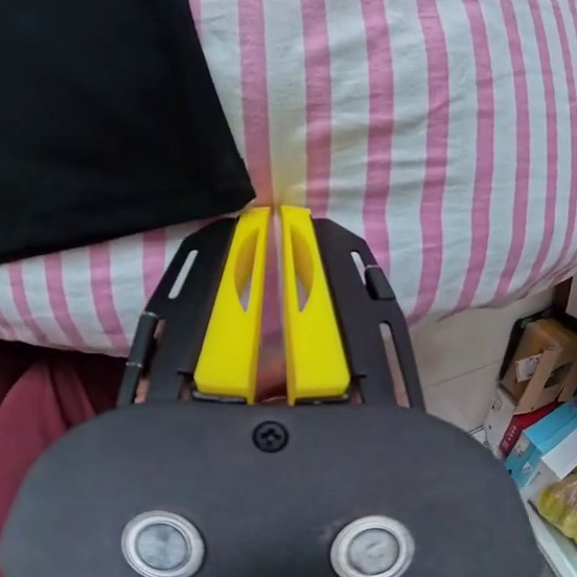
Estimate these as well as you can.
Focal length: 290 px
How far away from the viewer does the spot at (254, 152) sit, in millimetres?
Its depth is about 147 mm.
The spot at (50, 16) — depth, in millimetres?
Maybe 92 mm.
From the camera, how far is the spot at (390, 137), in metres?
I'd estimate 0.146 m.
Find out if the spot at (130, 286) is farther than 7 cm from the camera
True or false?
true
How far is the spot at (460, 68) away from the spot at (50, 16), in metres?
Around 0.278 m.
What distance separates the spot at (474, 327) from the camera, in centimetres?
It's 109.0 cm away.
